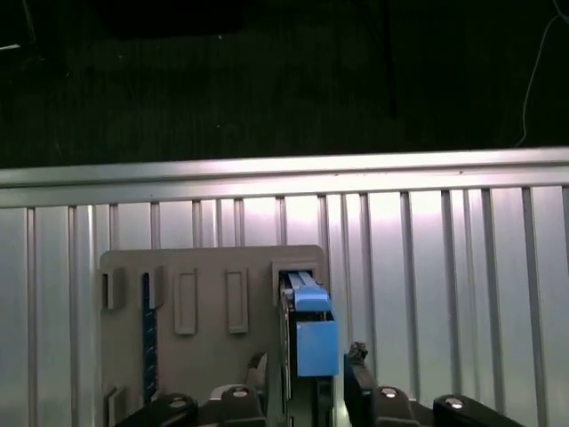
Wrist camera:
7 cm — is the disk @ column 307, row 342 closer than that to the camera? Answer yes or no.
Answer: no
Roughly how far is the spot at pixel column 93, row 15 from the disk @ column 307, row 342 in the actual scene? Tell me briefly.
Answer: Straight line: 136.6 cm.
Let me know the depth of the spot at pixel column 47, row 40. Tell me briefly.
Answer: 113.9 cm.
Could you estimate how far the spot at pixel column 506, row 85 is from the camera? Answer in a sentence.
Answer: The camera is 115.8 cm from the spot at pixel column 506, row 85.
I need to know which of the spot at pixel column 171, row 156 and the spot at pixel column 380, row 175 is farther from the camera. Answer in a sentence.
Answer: The spot at pixel column 171, row 156 sits farther back.
